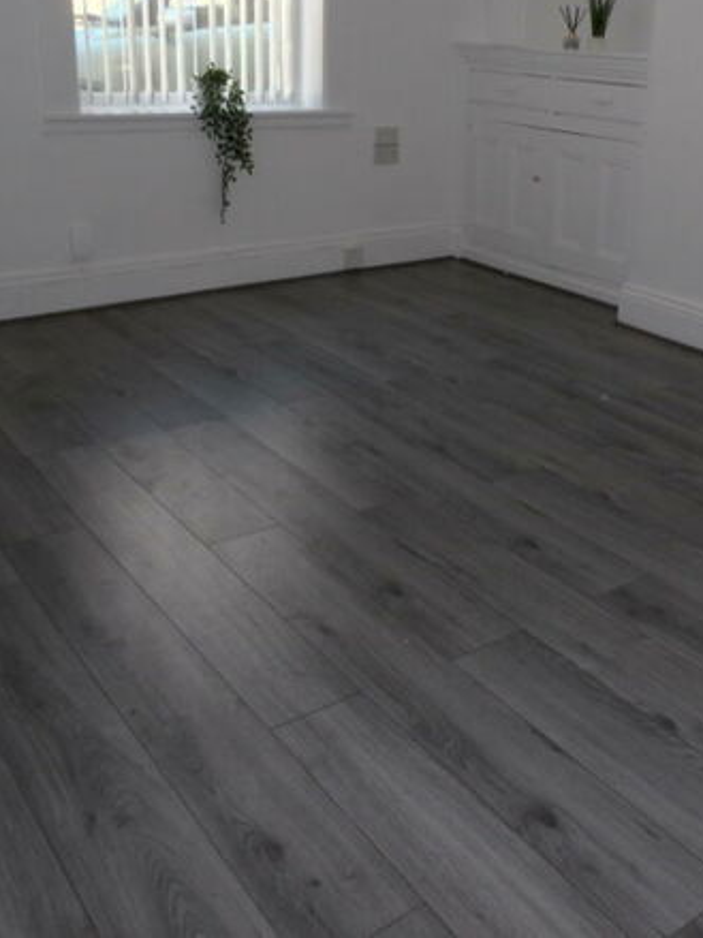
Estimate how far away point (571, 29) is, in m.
4.696
